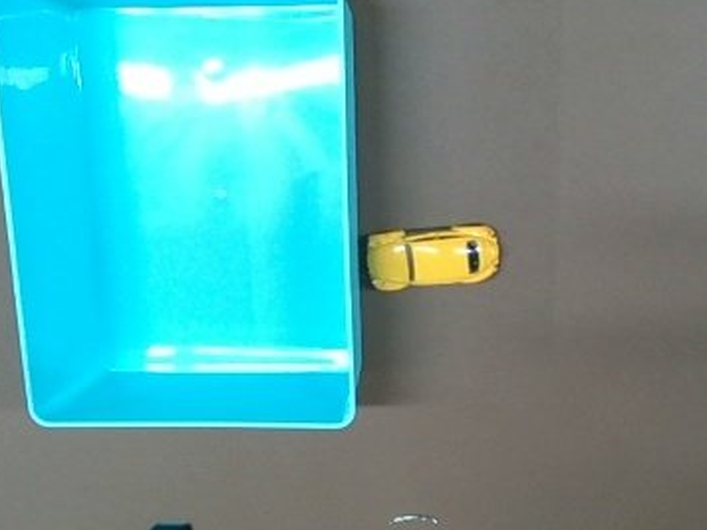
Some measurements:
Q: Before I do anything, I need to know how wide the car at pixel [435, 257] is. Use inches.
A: 1.8
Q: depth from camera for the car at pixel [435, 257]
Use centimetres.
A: 60.6
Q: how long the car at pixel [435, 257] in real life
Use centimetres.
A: 11.0
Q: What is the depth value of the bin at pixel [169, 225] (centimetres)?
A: 63.3
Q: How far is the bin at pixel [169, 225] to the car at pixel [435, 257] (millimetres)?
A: 224
